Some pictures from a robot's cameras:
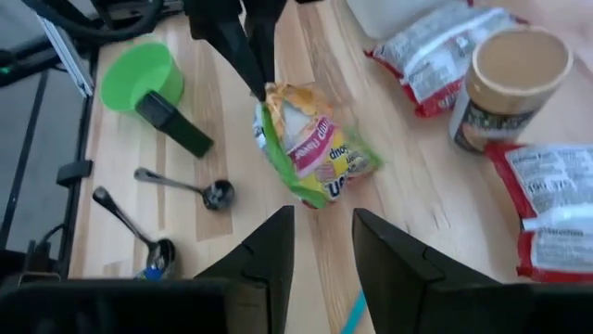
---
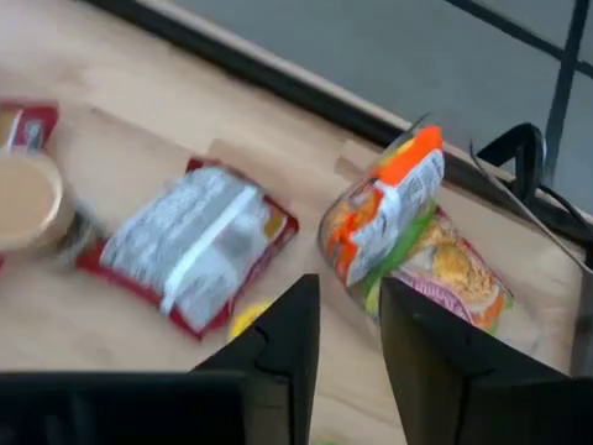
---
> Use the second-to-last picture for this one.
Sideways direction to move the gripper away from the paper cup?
left
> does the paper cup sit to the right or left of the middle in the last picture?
left
